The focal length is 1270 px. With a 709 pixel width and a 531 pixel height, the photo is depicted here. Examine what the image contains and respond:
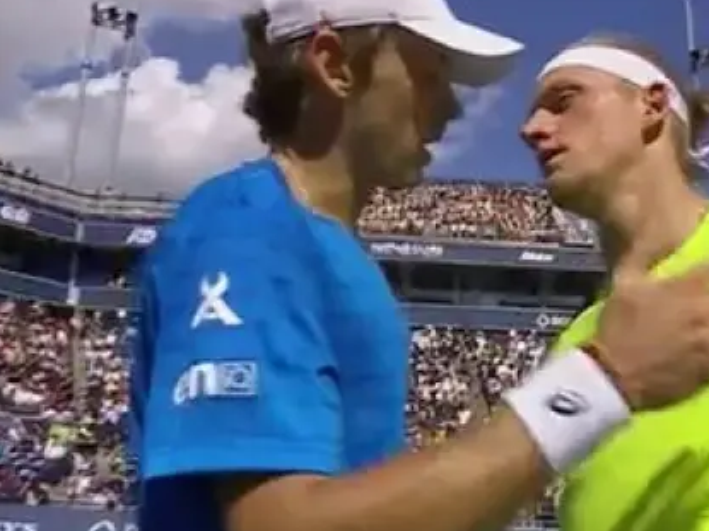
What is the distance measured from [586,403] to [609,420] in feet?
0.13

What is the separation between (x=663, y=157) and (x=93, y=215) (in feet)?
150

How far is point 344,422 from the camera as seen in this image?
1772mm

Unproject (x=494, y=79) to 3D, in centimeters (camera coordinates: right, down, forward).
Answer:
(24, -32, 215)

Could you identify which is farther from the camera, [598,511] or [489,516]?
[598,511]

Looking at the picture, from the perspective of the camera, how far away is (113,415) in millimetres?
35771

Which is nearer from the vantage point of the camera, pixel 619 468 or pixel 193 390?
pixel 193 390

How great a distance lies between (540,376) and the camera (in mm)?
1694

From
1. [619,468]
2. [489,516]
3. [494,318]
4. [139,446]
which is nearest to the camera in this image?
[489,516]

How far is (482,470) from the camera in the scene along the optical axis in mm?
1570

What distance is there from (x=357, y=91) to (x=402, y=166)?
5.5 inches

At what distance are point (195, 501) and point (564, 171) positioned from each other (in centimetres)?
109

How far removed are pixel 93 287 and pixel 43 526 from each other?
88.7ft

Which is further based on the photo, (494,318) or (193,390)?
(494,318)

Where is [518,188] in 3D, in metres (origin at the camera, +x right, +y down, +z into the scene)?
(7.31, -3.44, 56.25)

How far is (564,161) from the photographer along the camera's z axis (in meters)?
2.48

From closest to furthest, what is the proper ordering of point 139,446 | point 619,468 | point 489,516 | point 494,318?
point 489,516, point 139,446, point 619,468, point 494,318

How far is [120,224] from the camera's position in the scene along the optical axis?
46612 millimetres

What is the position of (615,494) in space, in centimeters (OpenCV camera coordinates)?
(46, 40, 218)

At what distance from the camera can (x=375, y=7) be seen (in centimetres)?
199

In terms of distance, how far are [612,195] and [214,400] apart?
3.69ft

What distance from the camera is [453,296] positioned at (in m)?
48.9

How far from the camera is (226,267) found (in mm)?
1701
